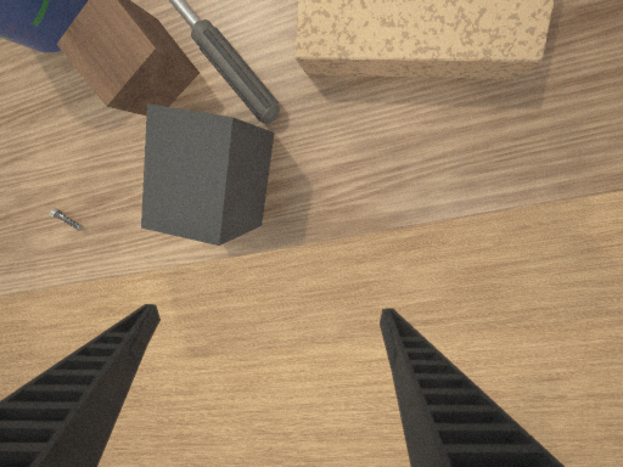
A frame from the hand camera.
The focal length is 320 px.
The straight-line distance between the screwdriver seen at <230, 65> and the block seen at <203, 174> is 8.5cm.
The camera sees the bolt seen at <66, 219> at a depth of 26.9cm.
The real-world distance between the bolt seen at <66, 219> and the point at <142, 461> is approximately 150.2cm.
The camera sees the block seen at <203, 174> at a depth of 17.0cm.
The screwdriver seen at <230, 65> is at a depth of 20.7cm.
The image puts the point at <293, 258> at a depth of 102.4cm.
